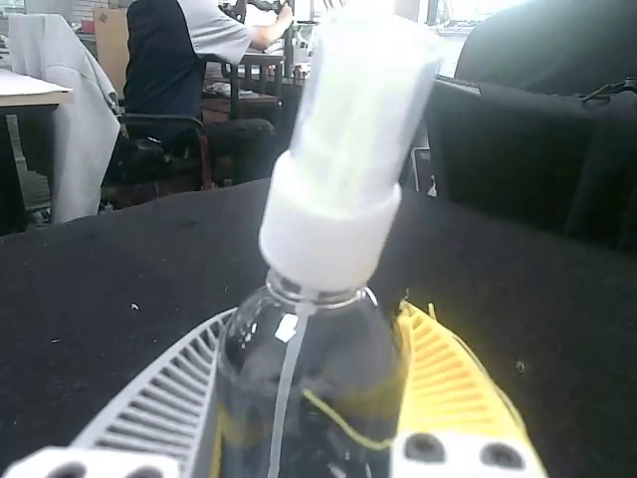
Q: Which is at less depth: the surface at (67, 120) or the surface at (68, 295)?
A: the surface at (68, 295)
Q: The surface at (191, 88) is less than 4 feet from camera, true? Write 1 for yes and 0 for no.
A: 0
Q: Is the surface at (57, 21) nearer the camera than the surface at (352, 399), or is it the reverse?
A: the surface at (352, 399)
